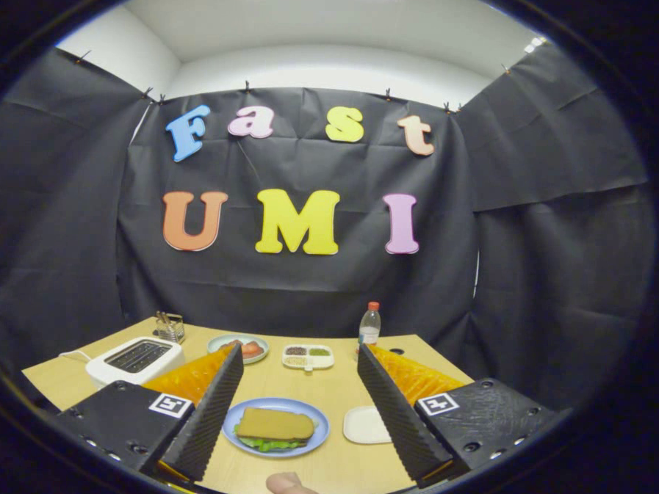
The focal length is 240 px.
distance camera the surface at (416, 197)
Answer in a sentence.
The camera is 1061 mm from the surface at (416, 197).
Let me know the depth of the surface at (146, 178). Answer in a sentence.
It's about 870 mm away.
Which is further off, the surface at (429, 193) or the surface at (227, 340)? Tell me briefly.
the surface at (429, 193)
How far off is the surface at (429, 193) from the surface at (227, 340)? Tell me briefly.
~1134 mm
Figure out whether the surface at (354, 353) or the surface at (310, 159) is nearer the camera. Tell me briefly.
Looks like the surface at (354, 353).
